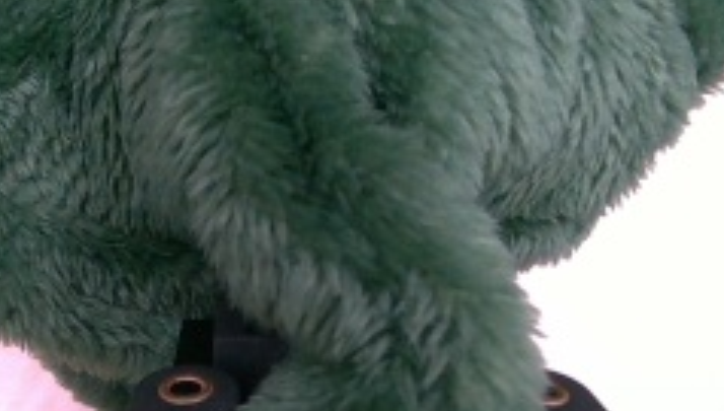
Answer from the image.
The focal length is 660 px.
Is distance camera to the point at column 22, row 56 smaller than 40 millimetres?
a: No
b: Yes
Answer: a: No
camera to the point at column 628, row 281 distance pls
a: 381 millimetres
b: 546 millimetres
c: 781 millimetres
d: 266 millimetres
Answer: d: 266 millimetres
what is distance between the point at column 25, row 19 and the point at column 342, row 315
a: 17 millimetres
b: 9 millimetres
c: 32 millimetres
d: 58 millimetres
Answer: d: 58 millimetres
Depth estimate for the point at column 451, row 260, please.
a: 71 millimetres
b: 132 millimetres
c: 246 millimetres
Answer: a: 71 millimetres
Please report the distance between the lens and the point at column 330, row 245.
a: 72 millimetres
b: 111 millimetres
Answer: a: 72 millimetres
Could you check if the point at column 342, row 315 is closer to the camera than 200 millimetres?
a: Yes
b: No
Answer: a: Yes
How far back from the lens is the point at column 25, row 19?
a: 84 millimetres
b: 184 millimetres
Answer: a: 84 millimetres
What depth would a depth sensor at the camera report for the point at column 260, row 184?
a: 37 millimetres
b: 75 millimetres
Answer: b: 75 millimetres
